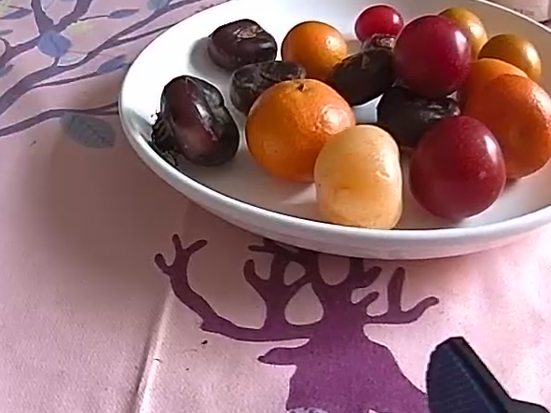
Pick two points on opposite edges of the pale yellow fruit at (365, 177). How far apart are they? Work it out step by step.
Physical size ≈ 3.3 cm
Opposite edges: (313, 177), (403, 177)
Size in the image = 403 - 313 = 90 px
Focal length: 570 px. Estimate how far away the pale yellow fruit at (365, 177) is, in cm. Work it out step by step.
Distance from the camera = focal length * physical size / size in the image = 570 * 3.3 / 90 = 20.9 cm
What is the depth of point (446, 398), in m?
0.10
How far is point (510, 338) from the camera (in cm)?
18.0
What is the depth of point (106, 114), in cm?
33.6
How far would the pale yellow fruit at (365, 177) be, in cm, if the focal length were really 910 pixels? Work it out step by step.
Distance from the camera = focal length * physical size / size in the image = 910 * 3.3 / 90 = 33.4 cm
